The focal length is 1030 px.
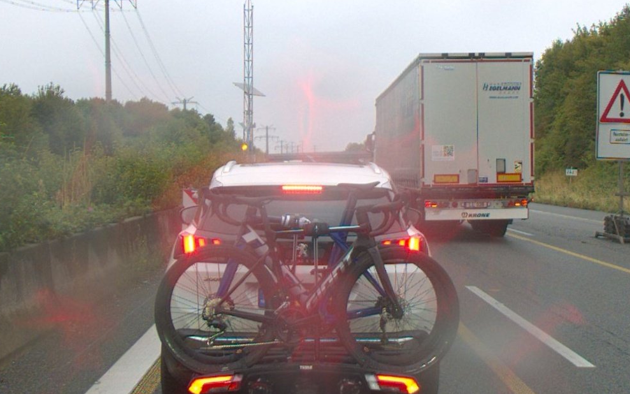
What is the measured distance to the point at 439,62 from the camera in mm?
22591

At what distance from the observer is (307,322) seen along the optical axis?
547 centimetres

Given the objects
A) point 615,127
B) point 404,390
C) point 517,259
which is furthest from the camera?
point 615,127

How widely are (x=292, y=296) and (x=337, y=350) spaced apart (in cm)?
50

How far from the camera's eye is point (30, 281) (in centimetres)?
940

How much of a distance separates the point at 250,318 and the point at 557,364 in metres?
3.49

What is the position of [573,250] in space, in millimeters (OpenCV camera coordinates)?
(5211, 1023, 20716)

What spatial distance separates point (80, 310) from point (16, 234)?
1656 mm

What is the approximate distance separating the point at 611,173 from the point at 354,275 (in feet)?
177

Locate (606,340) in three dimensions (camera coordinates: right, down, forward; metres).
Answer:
(2.70, 1.26, 9.51)

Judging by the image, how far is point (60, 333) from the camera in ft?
31.8

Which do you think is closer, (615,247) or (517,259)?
(517,259)

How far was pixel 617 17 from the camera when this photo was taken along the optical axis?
220 feet

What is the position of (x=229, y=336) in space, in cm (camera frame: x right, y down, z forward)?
(-45, 70, 547)

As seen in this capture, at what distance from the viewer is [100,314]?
11239mm

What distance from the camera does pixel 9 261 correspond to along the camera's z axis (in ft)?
28.8

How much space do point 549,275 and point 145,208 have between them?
649cm

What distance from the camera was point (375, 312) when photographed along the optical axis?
577 cm

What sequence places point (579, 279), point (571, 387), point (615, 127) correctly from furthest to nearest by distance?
point (615, 127)
point (579, 279)
point (571, 387)

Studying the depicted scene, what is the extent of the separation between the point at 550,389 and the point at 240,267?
2.79 metres

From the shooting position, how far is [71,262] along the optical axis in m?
11.0

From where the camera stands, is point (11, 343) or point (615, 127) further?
point (615, 127)

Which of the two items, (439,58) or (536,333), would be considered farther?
(439,58)
